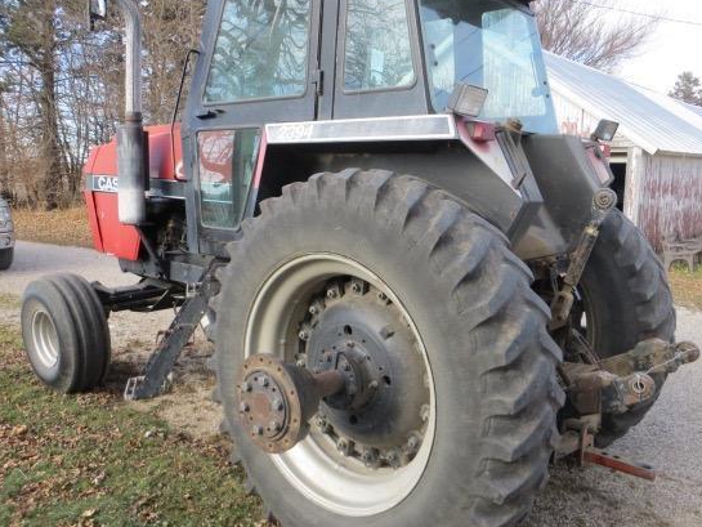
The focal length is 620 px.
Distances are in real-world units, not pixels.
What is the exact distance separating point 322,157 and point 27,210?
19.8m

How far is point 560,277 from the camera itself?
11.2 feet

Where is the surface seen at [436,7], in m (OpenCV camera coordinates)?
(0.39, -1.16, 2.82)

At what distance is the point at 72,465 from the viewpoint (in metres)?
3.48

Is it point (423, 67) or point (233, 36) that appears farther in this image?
point (233, 36)

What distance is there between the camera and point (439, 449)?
6.97 feet

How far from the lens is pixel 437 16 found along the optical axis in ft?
9.24

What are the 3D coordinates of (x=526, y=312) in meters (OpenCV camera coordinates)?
(0.57, 0.16, 2.03)

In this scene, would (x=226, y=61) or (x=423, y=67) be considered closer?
(x=423, y=67)

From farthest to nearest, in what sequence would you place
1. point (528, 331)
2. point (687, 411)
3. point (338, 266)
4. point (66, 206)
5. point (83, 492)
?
point (66, 206), point (687, 411), point (83, 492), point (338, 266), point (528, 331)

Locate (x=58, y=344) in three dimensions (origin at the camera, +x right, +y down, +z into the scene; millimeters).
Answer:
(-2045, 568, 4417)

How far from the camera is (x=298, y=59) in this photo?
319 centimetres

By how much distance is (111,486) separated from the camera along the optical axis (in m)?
3.26

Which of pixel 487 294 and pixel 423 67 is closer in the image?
pixel 487 294

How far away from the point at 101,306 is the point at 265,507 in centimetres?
228

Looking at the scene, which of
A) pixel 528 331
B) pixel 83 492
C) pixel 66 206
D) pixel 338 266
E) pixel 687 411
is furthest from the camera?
pixel 66 206

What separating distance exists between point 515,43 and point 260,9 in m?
1.43

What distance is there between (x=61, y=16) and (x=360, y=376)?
18.7 m

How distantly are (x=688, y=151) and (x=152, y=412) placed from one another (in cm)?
1279

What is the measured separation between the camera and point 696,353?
275 centimetres

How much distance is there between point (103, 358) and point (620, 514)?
11.2ft

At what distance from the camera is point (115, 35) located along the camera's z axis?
17.8 metres

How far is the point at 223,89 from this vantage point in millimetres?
3617
